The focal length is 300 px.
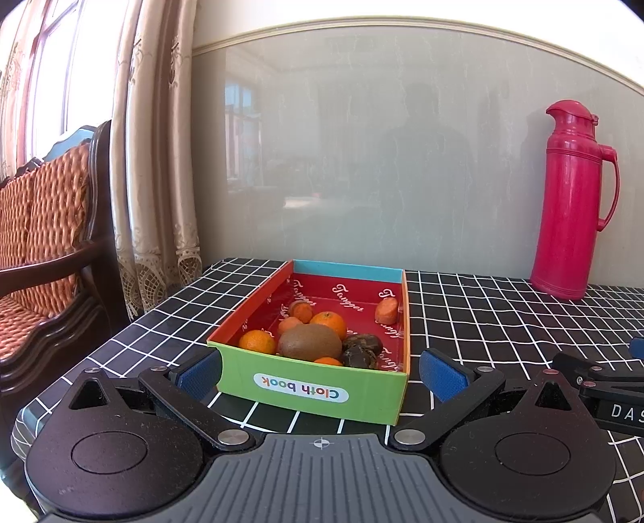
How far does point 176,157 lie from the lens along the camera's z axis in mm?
575

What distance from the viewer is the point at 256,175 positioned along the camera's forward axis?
0.635 m

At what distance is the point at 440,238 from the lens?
584 millimetres

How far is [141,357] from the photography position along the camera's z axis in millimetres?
295

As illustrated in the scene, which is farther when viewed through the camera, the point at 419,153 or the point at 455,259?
the point at 455,259

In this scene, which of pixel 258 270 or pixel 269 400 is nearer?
pixel 269 400

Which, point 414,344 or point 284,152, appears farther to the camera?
point 284,152

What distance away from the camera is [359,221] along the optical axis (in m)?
0.615

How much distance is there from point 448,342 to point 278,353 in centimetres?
20.7

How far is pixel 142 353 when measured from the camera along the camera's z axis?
304 mm

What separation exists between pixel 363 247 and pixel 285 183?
0.218 meters

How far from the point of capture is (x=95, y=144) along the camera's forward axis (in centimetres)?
55.7

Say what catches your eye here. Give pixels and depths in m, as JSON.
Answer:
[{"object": "mandarin", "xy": [258, 342], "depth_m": 0.277}, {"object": "shallow cardboard box", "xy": [318, 392], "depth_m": 0.222}, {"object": "brown kiwi", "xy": [309, 342], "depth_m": 0.267}]

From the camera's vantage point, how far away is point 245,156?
0.626 metres

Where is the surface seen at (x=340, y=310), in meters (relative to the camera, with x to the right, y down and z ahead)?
(0.026, 0.047, 0.417)

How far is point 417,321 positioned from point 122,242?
0.621 m

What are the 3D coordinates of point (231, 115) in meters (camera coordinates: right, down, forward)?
(-0.209, -0.373, 0.601)

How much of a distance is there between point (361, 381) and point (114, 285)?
712 millimetres
